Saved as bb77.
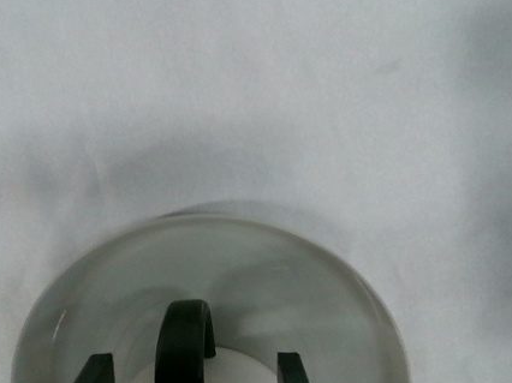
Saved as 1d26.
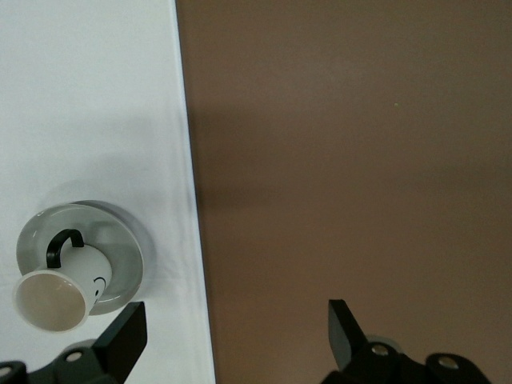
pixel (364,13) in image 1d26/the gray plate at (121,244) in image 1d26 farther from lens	The gray plate at (121,244) in image 1d26
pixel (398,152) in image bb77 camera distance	21 centimeters
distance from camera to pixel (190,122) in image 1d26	42 centimeters
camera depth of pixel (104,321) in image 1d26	51 centimeters
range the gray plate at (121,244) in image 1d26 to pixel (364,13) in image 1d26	46 centimeters
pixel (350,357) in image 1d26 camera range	11 centimeters
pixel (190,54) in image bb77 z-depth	20 centimeters
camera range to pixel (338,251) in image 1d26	47 centimeters
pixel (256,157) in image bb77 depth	21 centimeters
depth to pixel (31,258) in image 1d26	46 centimeters
